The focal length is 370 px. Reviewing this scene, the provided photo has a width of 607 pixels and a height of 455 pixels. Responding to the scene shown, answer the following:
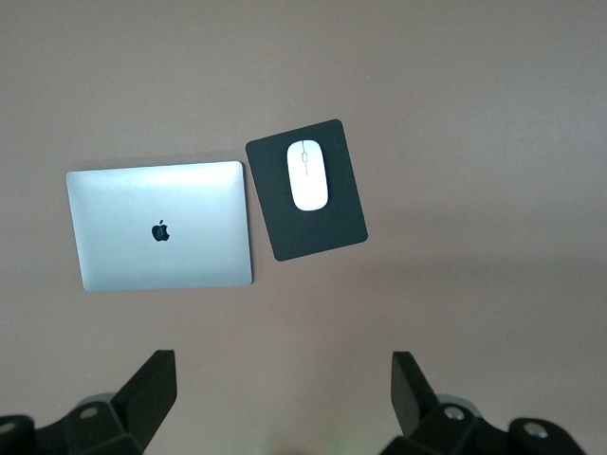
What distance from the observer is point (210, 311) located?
655 millimetres

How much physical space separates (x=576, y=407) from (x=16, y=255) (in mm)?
1044

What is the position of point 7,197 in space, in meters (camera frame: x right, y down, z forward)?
(-0.522, -0.059, 0.635)

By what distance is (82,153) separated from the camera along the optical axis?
2.032 ft

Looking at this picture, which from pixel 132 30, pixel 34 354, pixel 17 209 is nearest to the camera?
pixel 132 30

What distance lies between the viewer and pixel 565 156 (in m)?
0.596

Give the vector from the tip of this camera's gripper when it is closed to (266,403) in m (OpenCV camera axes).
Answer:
(-0.065, 0.257, 0.516)

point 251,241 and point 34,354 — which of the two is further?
point 34,354

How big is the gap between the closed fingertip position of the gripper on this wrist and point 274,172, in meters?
0.479

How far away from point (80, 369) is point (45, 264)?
20.5 centimetres

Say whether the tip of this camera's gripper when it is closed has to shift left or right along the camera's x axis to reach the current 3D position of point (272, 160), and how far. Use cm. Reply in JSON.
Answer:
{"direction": "left", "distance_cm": 4.6}

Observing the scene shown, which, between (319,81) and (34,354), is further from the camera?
(34,354)

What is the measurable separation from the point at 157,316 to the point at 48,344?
218 mm

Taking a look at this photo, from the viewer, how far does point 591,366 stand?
64.9 centimetres

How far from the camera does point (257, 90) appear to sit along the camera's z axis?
59.5cm

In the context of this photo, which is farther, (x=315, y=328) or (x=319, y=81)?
(x=315, y=328)

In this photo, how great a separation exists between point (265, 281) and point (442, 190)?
0.338 metres

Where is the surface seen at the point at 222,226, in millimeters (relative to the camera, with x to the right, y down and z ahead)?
(-142, -9, 622)

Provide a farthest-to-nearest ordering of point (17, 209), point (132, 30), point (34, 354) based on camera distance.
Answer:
point (34, 354), point (17, 209), point (132, 30)

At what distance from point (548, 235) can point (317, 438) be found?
1.807 ft

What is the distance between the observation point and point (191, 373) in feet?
2.216

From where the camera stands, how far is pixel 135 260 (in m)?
0.638

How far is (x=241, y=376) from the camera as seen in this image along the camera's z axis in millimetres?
673

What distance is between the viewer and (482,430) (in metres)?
0.101

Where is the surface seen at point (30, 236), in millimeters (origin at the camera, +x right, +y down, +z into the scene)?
(-488, 9, 644)

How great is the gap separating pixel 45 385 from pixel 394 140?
77.7cm

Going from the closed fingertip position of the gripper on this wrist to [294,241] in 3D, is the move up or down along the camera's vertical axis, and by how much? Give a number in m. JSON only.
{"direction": "up", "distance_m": 0.046}
